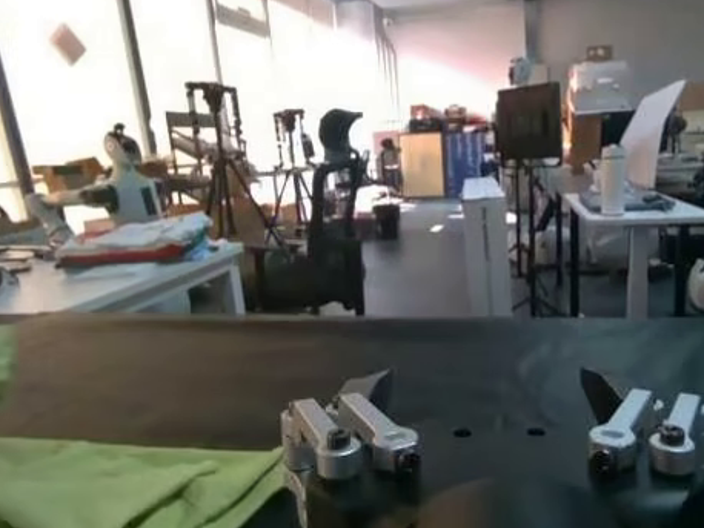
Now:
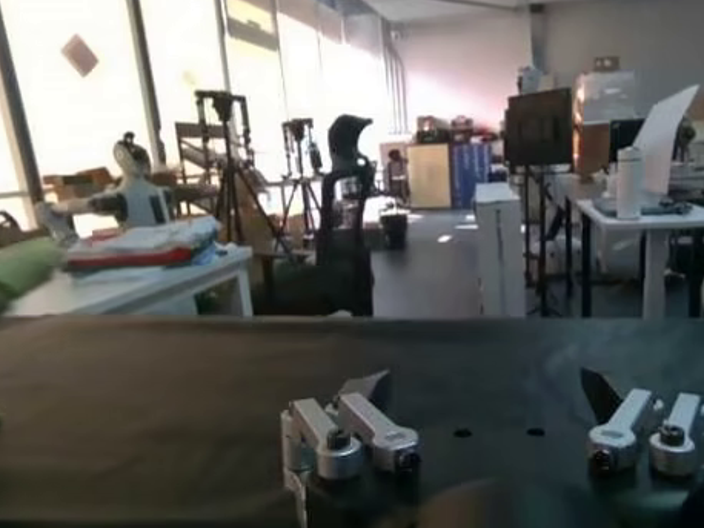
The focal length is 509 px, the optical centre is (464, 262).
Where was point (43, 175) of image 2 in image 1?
[33, 165]
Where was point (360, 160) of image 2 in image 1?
[351, 154]
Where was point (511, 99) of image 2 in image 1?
[501, 92]
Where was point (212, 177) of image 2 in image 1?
[204, 167]
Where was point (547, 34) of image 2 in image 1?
[541, 22]
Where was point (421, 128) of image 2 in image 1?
[414, 116]
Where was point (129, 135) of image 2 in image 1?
[119, 127]
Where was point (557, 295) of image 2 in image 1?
[546, 285]
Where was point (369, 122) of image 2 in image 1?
[359, 115]
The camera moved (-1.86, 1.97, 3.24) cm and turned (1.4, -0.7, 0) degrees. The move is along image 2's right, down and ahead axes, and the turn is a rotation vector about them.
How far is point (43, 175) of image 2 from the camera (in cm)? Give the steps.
Match in image 1: (33, 165)
Lens distortion: small
With the camera's turn undone = (33, 165) rotated by (-1.4, 0.7, 0) degrees = (45, 179)
Shift in y = 179 - 175 = 4 px, too small to triangulate
Depth by eye ≈ 376.9 cm
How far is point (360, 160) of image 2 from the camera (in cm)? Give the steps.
Match in image 1: (351, 154)
Lens distortion: small
With the camera's turn undone = (351, 154) rotated by (-1.4, 0.7, 0) degrees = (358, 167)
Shift in y = 167 - 160 = 7 px, too small to triangulate
Depth by eye ≈ 214.0 cm
